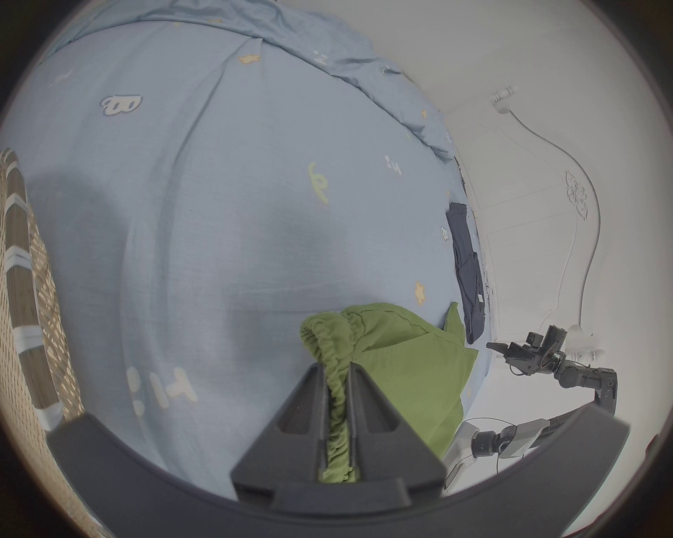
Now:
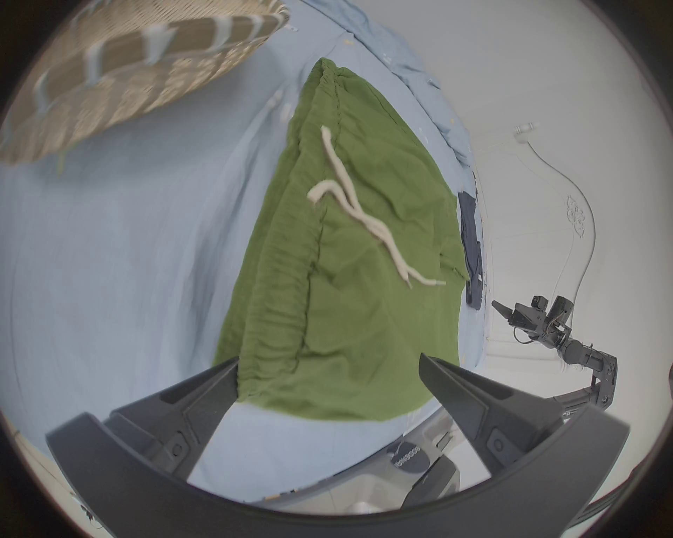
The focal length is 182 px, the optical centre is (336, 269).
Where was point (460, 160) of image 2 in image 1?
[440, 156]
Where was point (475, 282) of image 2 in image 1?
[476, 311]
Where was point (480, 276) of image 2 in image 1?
[480, 295]
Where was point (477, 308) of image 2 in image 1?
[480, 334]
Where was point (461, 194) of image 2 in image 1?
[450, 214]
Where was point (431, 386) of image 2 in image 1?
on the gripper
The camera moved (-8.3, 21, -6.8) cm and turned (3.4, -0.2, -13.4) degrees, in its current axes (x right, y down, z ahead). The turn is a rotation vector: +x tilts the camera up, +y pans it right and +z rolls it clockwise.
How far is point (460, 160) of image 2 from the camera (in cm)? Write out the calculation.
In image 1: (440, 156)
Lens distortion: too large to triangulate
Depth by eye ≈ 66.2 cm
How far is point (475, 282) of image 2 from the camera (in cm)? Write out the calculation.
In image 1: (476, 311)
Lens distortion: too large to triangulate
Depth by eye ≈ 52.1 cm
